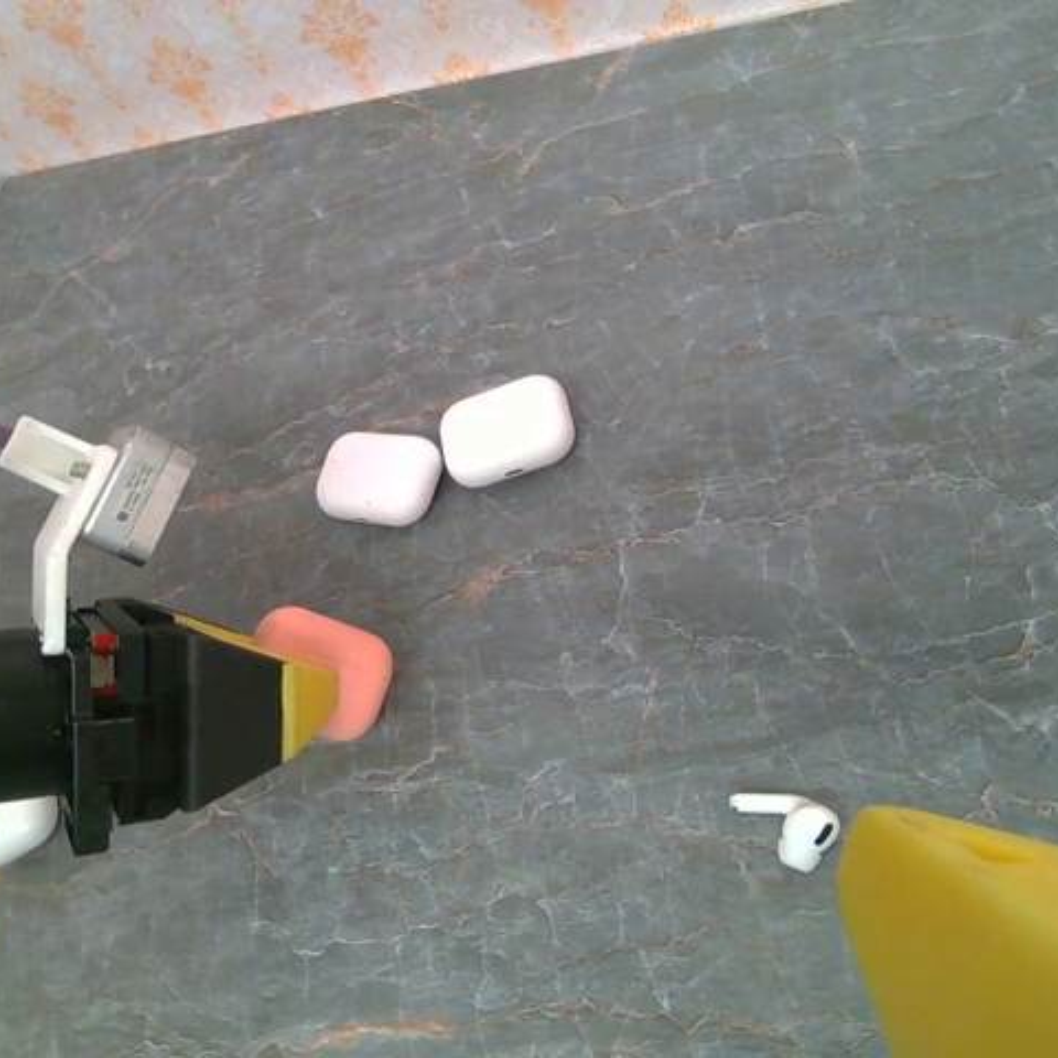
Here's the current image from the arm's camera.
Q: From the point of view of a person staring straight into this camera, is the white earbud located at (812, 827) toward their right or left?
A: left
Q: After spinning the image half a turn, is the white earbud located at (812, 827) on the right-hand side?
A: no
